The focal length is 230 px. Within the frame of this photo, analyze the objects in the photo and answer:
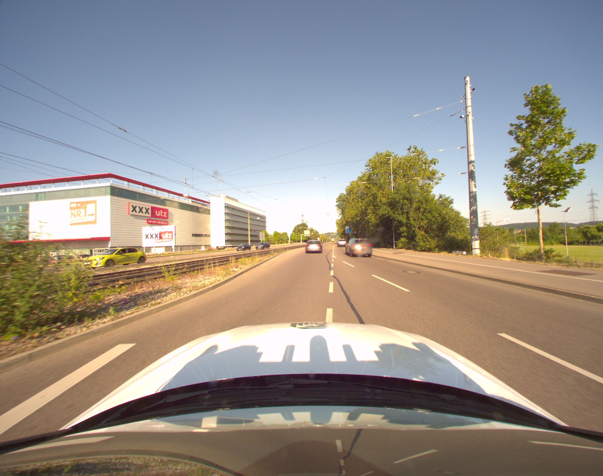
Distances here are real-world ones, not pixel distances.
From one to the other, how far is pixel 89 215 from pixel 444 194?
103 meters

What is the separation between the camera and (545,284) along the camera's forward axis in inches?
260

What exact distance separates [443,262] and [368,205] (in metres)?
22.2

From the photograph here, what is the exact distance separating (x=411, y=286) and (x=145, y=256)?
802 inches

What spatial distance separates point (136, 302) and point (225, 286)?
2429 mm

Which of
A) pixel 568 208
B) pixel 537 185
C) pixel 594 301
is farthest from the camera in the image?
pixel 568 208

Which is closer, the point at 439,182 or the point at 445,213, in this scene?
the point at 445,213

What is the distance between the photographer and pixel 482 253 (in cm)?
1503

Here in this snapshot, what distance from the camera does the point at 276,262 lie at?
15.2 meters

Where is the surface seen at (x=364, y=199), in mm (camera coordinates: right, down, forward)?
(8815, -5431, 33803)

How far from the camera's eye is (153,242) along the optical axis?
47699 mm

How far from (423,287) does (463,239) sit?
1429 cm

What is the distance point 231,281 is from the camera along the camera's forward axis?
820 centimetres

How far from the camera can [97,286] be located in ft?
14.0

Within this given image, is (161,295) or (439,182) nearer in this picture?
(161,295)

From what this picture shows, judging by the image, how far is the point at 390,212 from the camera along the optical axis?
88.4 feet

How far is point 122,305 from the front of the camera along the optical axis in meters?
5.04

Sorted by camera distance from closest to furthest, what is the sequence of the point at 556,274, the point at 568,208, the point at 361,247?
the point at 556,274 < the point at 361,247 < the point at 568,208

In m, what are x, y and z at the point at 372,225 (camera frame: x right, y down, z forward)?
(10.00, -1.68, 33.71)

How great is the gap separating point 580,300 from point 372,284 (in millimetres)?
4858

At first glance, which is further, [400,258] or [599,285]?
[400,258]

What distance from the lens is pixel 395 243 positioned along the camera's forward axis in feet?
100

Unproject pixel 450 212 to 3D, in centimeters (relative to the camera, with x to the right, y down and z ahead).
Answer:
(1817, -297, 2823)
